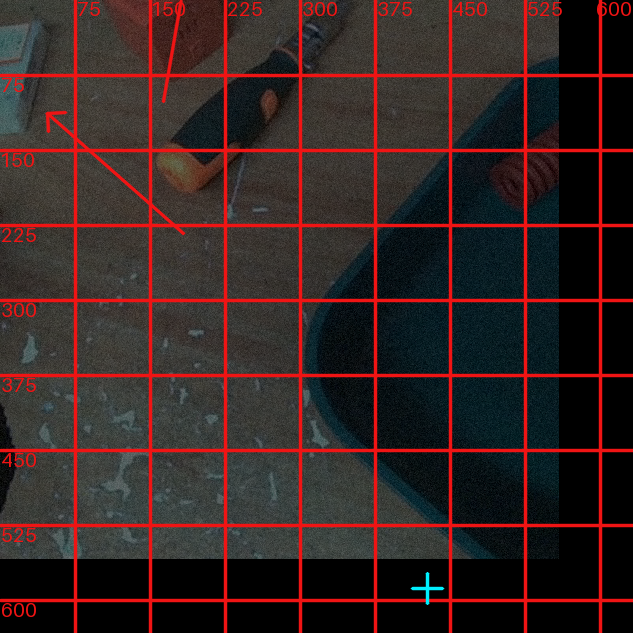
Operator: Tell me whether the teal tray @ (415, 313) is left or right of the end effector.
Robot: Looks like right.
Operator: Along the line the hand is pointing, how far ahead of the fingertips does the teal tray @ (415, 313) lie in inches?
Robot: 7.9 inches ahead.
